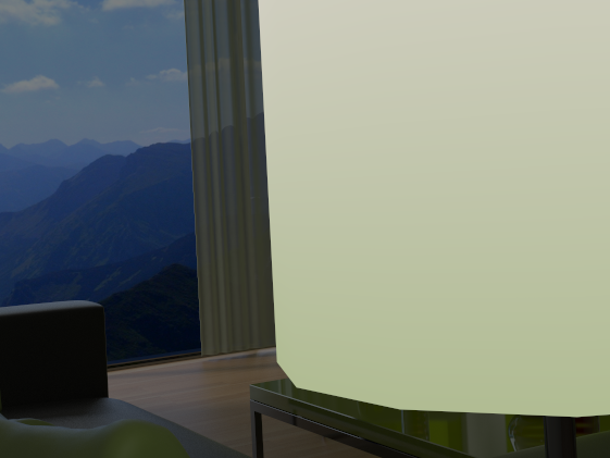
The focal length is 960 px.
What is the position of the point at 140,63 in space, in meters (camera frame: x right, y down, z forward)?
(-1.94, -1.96, 11.47)

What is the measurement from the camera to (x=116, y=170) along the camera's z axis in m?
11.5

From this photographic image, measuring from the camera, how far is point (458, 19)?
36 centimetres

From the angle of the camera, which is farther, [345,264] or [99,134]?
[99,134]

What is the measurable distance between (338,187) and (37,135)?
37.2 ft

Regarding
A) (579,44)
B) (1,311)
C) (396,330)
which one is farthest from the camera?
(1,311)

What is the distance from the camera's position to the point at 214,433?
387 cm

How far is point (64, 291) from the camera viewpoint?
37.4 feet

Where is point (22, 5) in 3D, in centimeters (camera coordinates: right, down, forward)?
(-325, -257, 1117)

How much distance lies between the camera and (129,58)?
11.5 metres

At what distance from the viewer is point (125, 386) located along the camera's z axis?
16.3ft

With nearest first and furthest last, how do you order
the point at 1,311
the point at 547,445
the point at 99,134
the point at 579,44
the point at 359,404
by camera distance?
the point at 579,44, the point at 547,445, the point at 359,404, the point at 1,311, the point at 99,134

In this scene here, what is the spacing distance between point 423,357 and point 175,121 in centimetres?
1134

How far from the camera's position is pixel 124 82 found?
37.6 feet

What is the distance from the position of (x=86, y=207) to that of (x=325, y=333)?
11.3 m

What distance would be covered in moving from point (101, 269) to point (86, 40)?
106 inches

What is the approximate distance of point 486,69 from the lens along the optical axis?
14.0 inches

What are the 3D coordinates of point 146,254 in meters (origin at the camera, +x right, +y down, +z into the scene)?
(-1.87, 0.29, 11.55)

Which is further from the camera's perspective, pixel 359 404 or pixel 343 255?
pixel 359 404

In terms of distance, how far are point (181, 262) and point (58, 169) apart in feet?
5.87

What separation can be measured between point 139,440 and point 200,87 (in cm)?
474

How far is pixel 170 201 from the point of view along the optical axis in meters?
11.6

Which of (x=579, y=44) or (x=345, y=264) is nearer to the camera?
(x=579, y=44)
